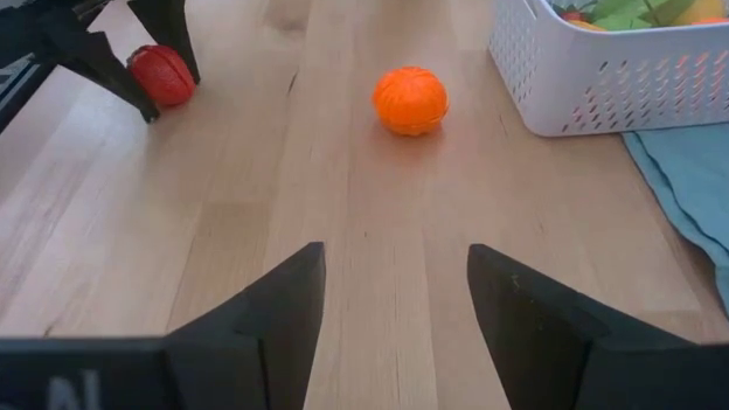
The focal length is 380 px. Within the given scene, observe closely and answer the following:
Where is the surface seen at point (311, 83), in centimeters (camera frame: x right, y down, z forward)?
(-4.5, -10.3, 31.9)

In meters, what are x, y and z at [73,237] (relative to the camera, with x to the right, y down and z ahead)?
(-0.185, 0.021, 0.238)

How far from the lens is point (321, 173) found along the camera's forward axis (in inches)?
10.28

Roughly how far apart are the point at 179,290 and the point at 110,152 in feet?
0.457

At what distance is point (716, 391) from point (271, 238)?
0.701ft

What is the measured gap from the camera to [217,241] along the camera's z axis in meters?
0.233

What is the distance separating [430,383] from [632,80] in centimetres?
20.7

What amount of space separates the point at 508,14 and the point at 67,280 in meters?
0.337

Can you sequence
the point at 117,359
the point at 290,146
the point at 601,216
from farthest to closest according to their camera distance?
the point at 290,146, the point at 601,216, the point at 117,359

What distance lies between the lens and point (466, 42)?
13.56 inches

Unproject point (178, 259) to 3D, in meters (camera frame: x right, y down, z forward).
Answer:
(-0.111, 0.033, 0.226)

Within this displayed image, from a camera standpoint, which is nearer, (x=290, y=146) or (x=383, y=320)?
(x=383, y=320)

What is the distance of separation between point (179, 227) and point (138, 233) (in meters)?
0.026

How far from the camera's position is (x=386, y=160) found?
266 millimetres

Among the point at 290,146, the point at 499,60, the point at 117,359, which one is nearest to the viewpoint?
the point at 117,359

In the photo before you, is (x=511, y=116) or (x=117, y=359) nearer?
(x=117, y=359)

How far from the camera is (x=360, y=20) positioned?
14.76 inches

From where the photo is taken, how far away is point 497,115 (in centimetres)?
28.7

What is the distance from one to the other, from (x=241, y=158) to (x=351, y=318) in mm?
142

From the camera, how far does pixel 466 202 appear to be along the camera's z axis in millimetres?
243

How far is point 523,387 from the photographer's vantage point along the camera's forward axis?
0.078 meters

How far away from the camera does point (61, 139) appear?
0.958 ft

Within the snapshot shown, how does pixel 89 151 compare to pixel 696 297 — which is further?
pixel 89 151
